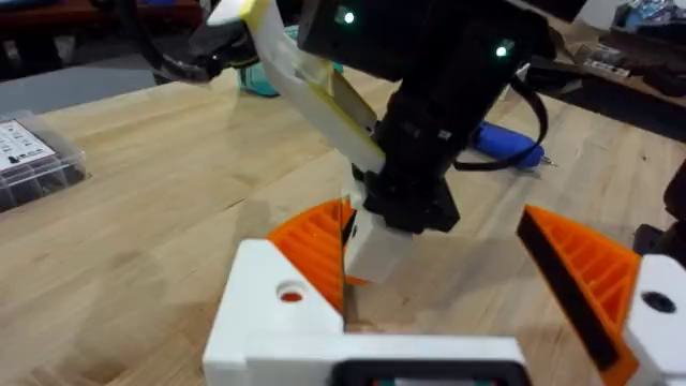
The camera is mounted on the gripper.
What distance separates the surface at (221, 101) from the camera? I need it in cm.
The depth is 62.3 cm.
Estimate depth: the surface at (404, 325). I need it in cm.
It's 33.7 cm away.
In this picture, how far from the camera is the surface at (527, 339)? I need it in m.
Around 0.340 m.
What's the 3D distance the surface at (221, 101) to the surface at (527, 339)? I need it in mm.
Somewhere around 530 mm.
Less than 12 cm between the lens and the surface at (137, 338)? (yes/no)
no
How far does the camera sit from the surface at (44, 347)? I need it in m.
Estimated at 0.282 m.
